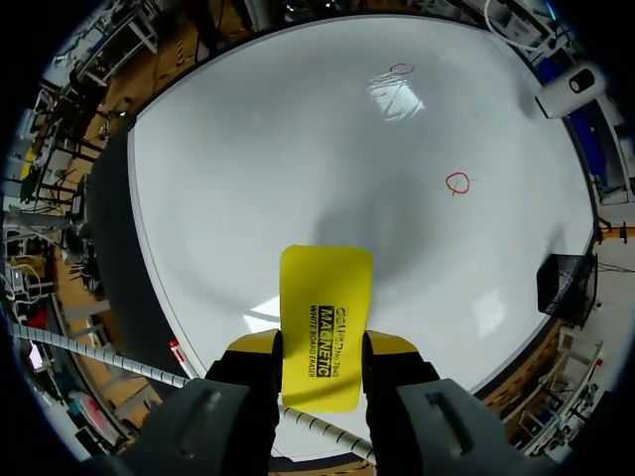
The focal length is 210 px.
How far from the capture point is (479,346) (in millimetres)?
176

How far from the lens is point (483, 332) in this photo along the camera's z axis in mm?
176

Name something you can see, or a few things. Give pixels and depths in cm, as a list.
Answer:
- eraser (323, 327): 10.3 cm
- whiteboard (258, 158): 18.1 cm

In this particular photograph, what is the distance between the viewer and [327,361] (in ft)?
0.34

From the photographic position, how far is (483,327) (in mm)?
176

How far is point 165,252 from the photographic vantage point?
0.601ft

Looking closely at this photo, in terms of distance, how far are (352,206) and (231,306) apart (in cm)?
14.7

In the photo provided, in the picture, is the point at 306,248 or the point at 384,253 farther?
the point at 384,253

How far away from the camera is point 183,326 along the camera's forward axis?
18.2cm

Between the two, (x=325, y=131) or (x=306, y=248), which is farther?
(x=325, y=131)

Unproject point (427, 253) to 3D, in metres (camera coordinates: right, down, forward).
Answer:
(0.097, 0.010, 0.178)

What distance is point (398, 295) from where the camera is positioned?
0.18 metres

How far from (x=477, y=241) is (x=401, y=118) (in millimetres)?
152

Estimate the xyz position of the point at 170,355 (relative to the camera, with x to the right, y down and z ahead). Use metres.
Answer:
(-0.192, 0.142, 0.182)

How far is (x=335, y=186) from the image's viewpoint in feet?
0.59

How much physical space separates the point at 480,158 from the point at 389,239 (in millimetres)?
157

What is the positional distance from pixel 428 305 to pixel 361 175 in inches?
5.48

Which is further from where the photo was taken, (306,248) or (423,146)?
(423,146)
